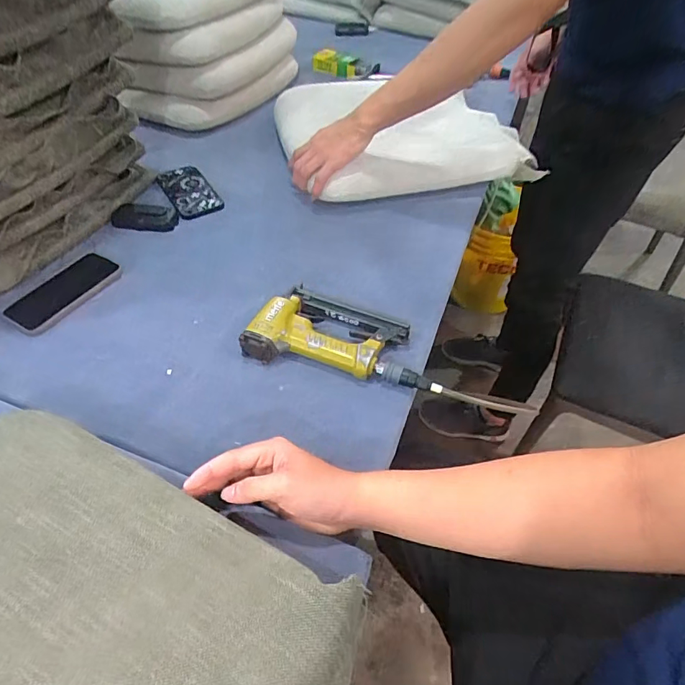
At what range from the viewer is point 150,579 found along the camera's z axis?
14.52 inches

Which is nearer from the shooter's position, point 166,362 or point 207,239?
point 166,362

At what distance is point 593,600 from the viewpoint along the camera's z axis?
0.453m

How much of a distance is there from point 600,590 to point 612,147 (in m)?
0.787

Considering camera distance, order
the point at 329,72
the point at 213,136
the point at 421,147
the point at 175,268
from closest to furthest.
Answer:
the point at 175,268, the point at 421,147, the point at 213,136, the point at 329,72

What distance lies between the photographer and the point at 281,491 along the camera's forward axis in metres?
0.415

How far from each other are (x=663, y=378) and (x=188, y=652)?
3.845 feet

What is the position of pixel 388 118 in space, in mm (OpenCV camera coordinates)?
(77, -373, 765)

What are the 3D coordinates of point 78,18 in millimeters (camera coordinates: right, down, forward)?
(-385, -473, 670)

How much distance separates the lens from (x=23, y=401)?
1.899ft

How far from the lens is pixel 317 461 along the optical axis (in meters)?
0.452

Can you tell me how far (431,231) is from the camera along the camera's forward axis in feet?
2.736

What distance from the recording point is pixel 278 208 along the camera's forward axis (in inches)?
34.02

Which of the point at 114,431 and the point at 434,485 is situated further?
the point at 114,431

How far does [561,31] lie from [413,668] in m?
1.343

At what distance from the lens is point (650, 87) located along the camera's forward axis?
0.801 m

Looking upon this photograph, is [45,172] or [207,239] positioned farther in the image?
[207,239]

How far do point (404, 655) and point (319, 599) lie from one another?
0.892m

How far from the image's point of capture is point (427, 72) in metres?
0.642

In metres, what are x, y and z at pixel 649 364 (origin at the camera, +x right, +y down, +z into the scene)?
(0.734, 0.053, 1.095)

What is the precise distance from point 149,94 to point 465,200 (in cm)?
75.1

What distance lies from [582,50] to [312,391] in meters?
0.738

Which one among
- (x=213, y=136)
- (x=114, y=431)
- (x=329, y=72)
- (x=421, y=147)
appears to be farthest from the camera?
(x=329, y=72)
